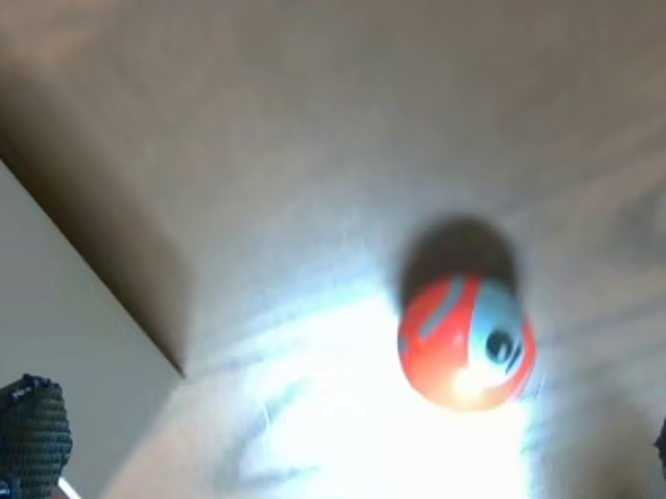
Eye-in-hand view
Lateral offset, tool tip to the round red toy seen at column 467, row 335? (Unit: millimeters) Roughly is fine. Use signs: + is left. -42
What's the approach-axis offset to the round red toy seen at column 467, row 335 from the fingertips? (Unit: millimeters) Roughly is fine. 136
